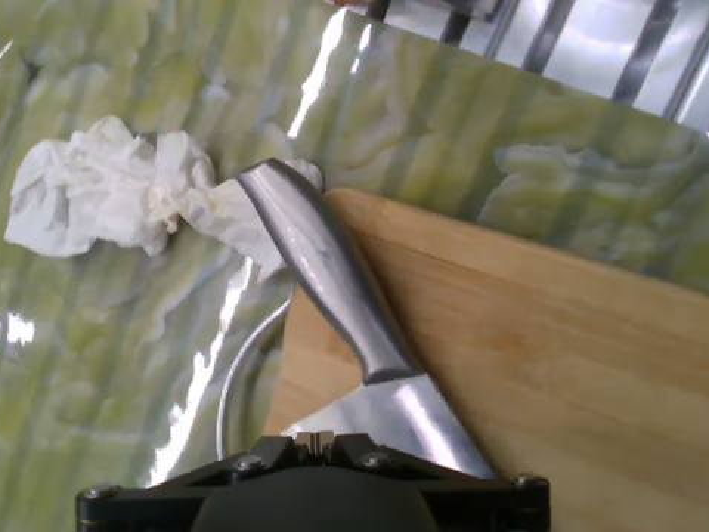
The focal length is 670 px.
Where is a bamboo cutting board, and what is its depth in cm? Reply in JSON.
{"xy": [613, 376], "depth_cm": 25.8}
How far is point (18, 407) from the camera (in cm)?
40.0
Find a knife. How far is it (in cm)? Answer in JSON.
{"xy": [395, 408], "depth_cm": 27.3}
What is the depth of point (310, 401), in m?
0.307
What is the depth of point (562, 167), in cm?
28.2
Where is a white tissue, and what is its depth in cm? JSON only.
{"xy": [105, 189], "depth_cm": 35.9}
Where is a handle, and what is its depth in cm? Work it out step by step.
Location: (318, 250)
Edge pixels: (264, 161), (397, 378)
Apparent size = √((397 − 264)² + (378 − 161)²) = 255 px
Real size ≈ 10.9 cm
Distance = focal length × real size / apparent size = 670 × 10.9 / 255 = 28.6 cm
